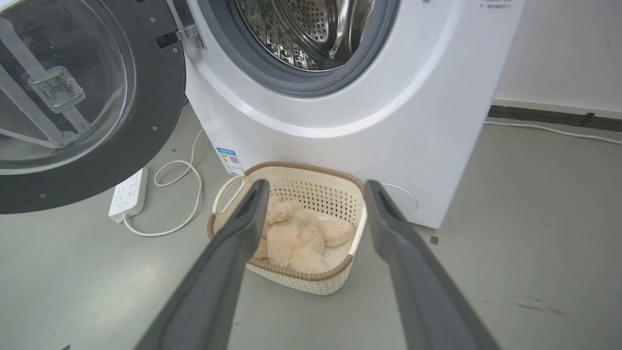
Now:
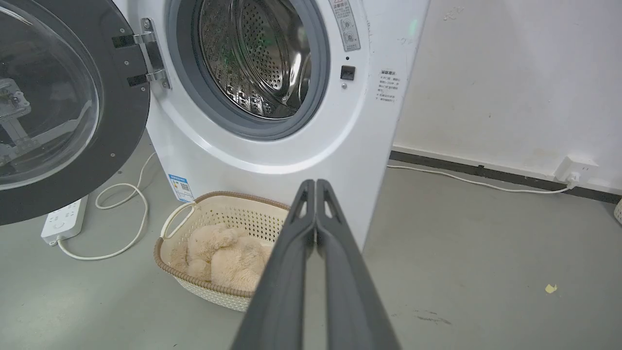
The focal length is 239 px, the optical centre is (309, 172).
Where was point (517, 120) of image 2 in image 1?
out of view
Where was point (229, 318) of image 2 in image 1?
[293, 298]
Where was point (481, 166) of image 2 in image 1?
[590, 114]
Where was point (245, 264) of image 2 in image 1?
[303, 240]
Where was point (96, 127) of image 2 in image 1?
[129, 95]
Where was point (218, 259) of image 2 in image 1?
[274, 235]
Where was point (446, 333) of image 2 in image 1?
[556, 326]
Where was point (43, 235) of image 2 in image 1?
[111, 214]
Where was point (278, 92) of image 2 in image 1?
[324, 45]
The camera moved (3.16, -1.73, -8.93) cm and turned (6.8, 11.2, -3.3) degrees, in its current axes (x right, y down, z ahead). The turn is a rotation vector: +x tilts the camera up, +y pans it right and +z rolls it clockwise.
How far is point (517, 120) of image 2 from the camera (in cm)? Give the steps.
Match in image 1: out of view, so can't triangulate
Depth by eye ≈ 79.8 cm
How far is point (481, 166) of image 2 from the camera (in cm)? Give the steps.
Match in image 1: (590, 114)
Lens distortion: too large to triangulate
Depth by eye ≈ 92.3 cm
